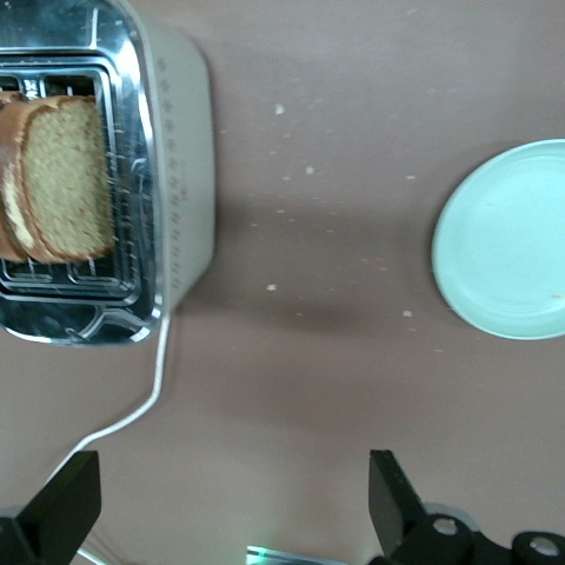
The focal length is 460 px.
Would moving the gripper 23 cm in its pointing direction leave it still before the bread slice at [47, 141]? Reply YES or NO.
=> NO
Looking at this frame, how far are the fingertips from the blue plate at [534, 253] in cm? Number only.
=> 41.5
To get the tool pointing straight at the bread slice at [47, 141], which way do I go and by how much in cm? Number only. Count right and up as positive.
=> [-12.1, +14.0]
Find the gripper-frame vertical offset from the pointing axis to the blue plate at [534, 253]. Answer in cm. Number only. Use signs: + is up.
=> +7.1
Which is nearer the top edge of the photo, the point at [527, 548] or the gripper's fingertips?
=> the gripper's fingertips
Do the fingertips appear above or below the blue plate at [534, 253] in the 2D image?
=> below
